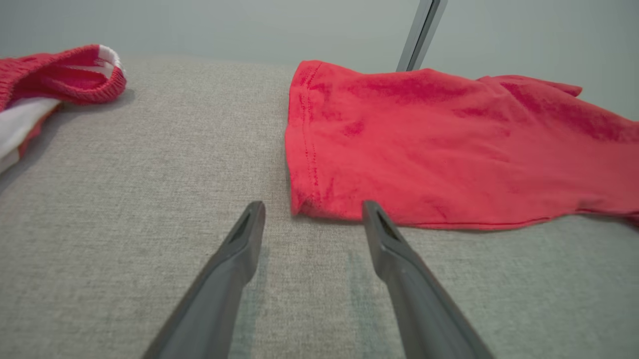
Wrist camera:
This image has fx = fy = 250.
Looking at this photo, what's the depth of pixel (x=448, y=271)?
0.128m
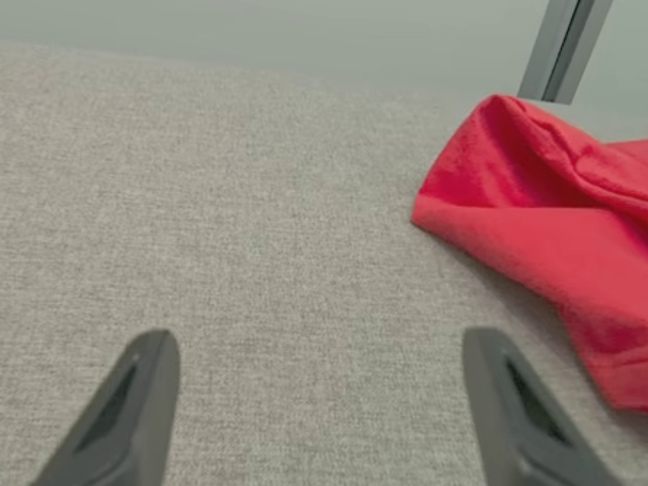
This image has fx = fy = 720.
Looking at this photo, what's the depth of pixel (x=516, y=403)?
0.088m
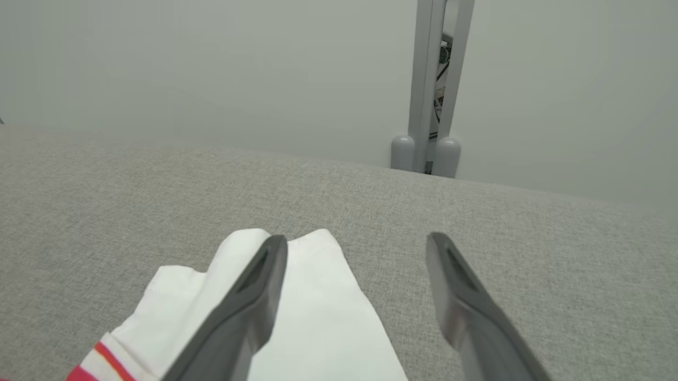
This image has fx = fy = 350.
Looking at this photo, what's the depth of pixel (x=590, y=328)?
0.186m
